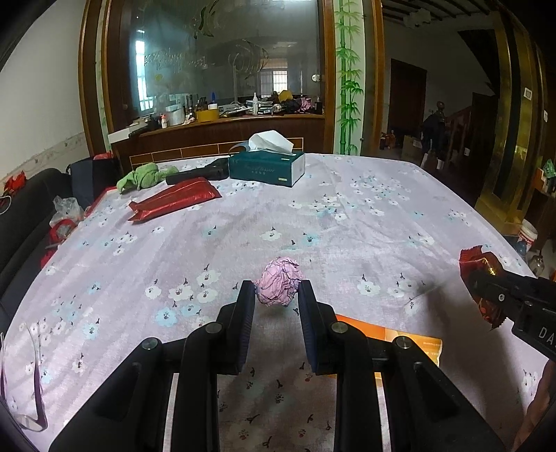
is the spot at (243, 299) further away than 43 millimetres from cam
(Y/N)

Y

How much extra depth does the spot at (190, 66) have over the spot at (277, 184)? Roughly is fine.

408 millimetres

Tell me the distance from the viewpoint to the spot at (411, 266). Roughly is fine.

223 millimetres

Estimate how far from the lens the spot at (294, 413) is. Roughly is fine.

110 millimetres

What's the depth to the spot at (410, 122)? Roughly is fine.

3641 millimetres

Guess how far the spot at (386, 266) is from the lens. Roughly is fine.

227 millimetres

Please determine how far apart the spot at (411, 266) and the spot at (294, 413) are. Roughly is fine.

209 millimetres

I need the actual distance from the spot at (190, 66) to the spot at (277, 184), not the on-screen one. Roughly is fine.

1003 millimetres

